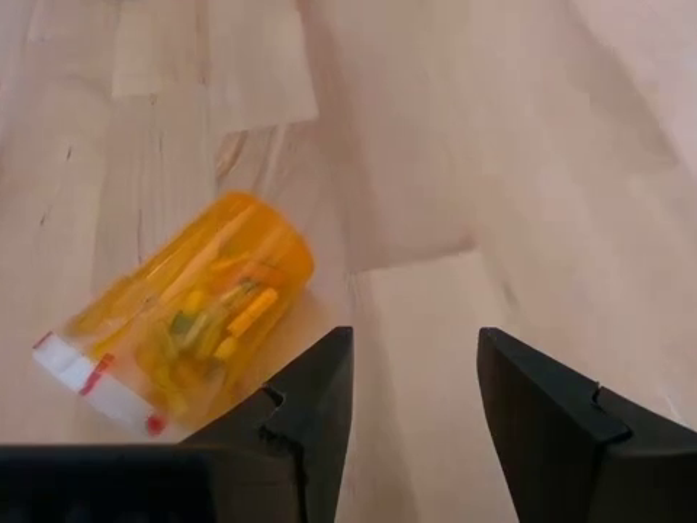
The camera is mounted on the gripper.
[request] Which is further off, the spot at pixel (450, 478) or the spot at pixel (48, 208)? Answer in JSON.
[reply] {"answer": "spot at pixel (48, 208)"}
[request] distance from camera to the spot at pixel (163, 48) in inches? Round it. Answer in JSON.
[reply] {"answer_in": 9}
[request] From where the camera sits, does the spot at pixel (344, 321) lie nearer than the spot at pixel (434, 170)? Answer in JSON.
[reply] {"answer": true}
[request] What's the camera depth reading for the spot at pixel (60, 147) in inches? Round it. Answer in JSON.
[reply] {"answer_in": 8}
